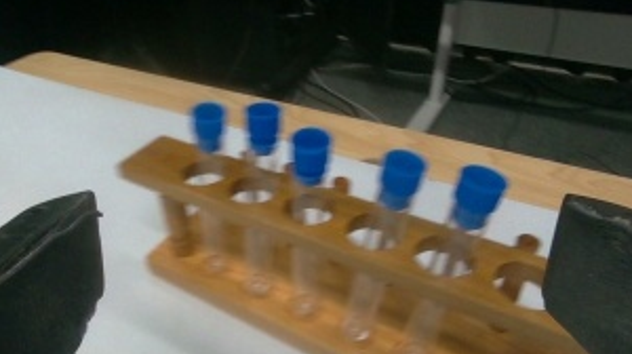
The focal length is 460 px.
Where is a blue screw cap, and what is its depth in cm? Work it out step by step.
Pixel: (209, 112)
Edges: (208, 102), (208, 152)
Span in pixels = 152 − 102 = 50 px
Actual span ≈ 2.3 cm
Depth = focal length × actual span ÷ span in pixels = 460 × 2.3 ÷ 50 = 21.2 cm
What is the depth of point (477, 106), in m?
1.712
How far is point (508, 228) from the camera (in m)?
0.314
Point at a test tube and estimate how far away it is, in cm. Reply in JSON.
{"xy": [405, 165], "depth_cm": 16.7}
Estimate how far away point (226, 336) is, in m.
0.254
